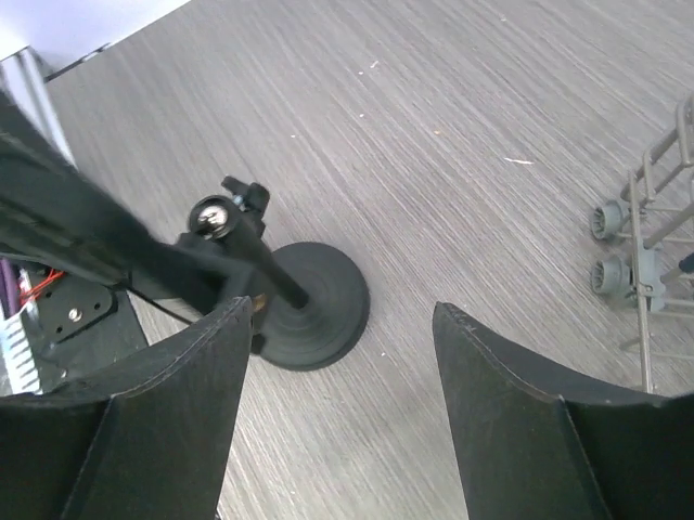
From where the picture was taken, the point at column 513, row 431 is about 7.7cm away.
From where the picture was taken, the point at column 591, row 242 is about 35.1cm away.
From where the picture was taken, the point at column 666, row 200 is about 35.4cm away.
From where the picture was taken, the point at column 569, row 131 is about 39.0cm away.
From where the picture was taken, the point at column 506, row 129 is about 40.1cm away.
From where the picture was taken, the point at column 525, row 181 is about 37.9cm away.
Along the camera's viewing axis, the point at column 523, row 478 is 7.3cm out.
